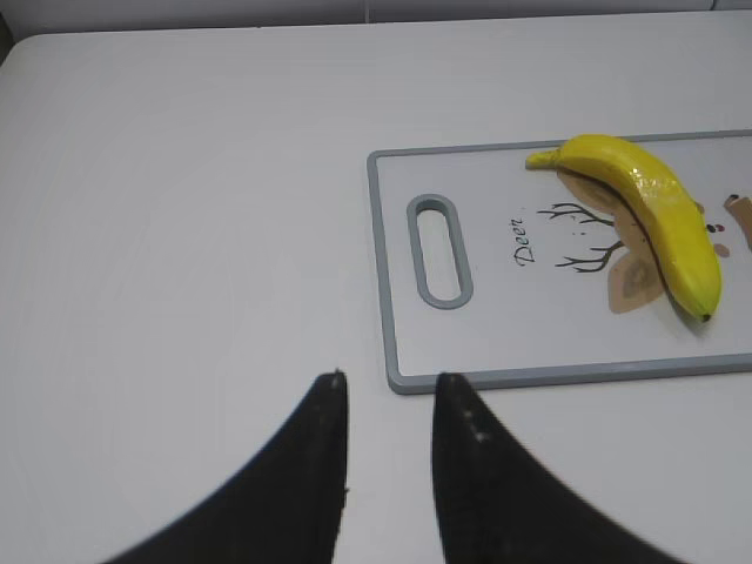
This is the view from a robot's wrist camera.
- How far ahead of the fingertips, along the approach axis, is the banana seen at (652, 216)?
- 31.1 centimeters
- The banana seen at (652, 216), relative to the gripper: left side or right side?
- Right
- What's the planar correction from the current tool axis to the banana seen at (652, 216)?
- 19.6 centimeters to the right, 4.3 centimeters down
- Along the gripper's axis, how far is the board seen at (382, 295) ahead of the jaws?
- 28.0 centimeters
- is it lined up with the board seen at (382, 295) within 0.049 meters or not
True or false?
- False
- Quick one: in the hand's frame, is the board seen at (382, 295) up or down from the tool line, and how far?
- 9.4 centimeters down
